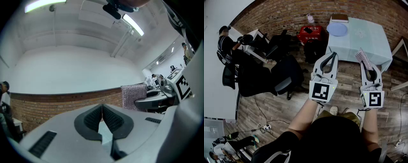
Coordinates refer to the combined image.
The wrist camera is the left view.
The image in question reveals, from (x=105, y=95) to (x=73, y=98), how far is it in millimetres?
735

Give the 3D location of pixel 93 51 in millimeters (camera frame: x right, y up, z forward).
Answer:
(-302, 1098, 1633)

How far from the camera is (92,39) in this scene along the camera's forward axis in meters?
1.368

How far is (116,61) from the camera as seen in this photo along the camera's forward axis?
1844 mm

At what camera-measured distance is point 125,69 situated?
5.935ft

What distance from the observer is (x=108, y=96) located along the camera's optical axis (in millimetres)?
1198

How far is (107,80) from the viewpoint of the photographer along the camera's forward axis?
4.018ft

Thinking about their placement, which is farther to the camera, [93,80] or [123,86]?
[93,80]

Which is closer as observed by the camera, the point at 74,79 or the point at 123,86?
the point at 123,86

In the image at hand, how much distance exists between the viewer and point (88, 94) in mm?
1050

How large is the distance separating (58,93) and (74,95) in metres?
0.323

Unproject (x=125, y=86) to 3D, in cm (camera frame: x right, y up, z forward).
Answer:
(8.8, -2.3, 16.8)

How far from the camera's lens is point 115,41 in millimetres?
1564

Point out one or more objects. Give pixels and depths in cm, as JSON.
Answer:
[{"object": "scrubber", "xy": [133, 98], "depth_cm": 14.9}]

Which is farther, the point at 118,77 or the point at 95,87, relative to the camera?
the point at 118,77

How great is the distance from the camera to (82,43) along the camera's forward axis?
135.9 centimetres

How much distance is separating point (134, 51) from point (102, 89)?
9.398 ft

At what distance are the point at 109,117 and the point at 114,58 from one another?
2178mm
